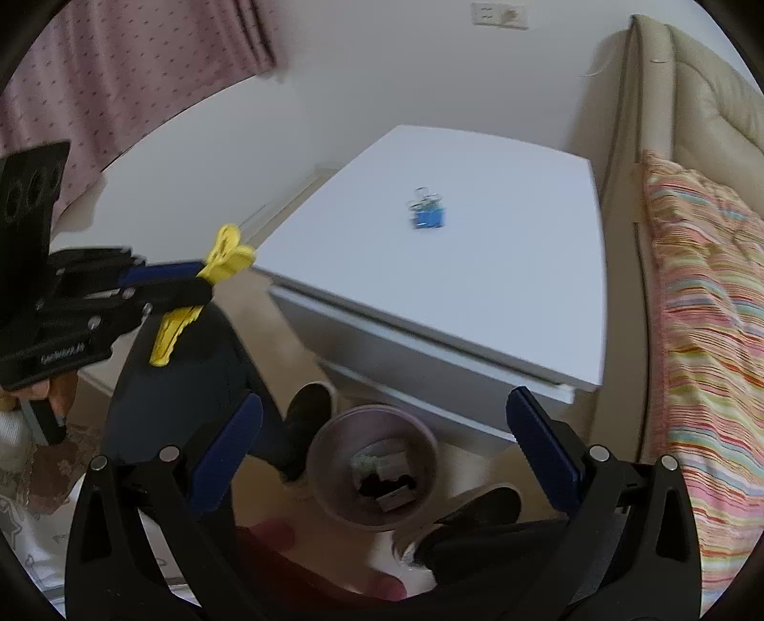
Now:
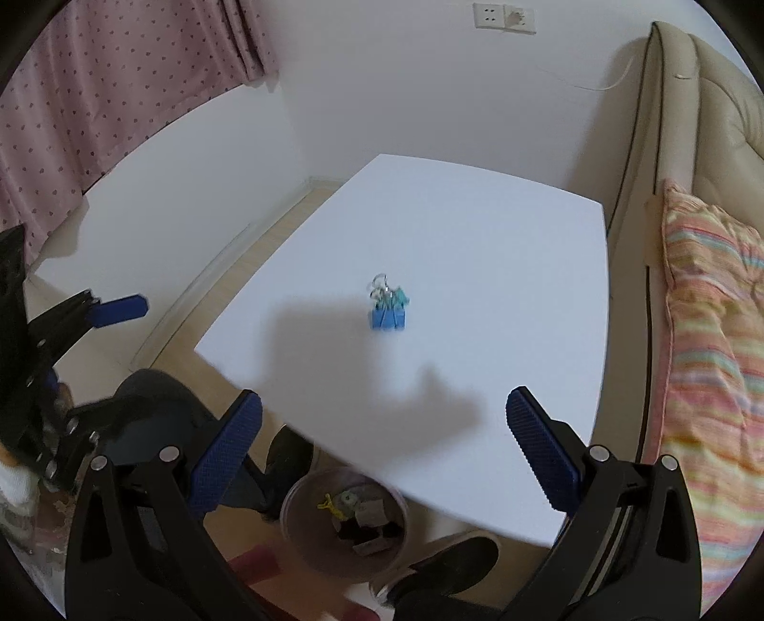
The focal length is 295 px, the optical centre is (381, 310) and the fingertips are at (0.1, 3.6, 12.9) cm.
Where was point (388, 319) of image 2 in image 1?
[429, 220]
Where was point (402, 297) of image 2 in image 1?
[440, 206]
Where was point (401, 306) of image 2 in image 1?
[440, 211]
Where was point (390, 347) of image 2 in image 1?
[432, 239]
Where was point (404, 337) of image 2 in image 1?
[442, 233]
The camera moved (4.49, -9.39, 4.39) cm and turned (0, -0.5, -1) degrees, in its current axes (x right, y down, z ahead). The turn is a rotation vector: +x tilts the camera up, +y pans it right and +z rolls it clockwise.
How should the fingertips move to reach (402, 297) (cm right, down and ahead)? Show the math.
In image 1: (440, 206)
Lens distortion: too large to triangulate
Depth: about 23.9 cm
Right of the camera = (x - centre x) * depth / focal length = (402 - 381) * 23.9 / 295 = 1.7 cm
Down from the camera = (y - centre y) * depth / focal length = (297 - 310) * 23.9 / 295 = -1.1 cm
From the fingertips = (right, down, depth) - fingertips = (1.7, -1.1, 23.9) - (0.1, 3.6, 12.9) = (1.6, -4.7, 11.0) cm
Is that point where the fingertips would close? no
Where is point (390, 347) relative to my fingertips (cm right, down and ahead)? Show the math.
In image 1: (432, 239)
Lens distortion: small
With the camera's turn undone = (432, 239) rotated by (0, 0.5, 1) degrees = (436, 240)
Shift in y = 240 - 347 = -107 px
Pixels from centre = 240 - 310 = -70 px
Depth = (focal length * move down - pixels from centre * move ahead) / shift = (295 * (-9.39) - (-70) * 4.39) / (-107) = (-2770.05 - (-307.3)) / (-107) = -2462.75 / (-107) = 23.0 cm
Right of the camera = (x - centre x) * depth / focal length = (390 - 381) * 23.0 / 295 = 0.7 cm
Down from the camera = (y - centre y) * depth / focal length = (347 - 310) * 23.0 / 295 = 2.9 cm
From the fingertips = (right, down, depth) - fingertips = (0.7, 2.9, 23.0) - (0.1, 3.6, 12.9) = (0.6, -0.7, 10.1) cm
Is that point where the fingertips would close? no
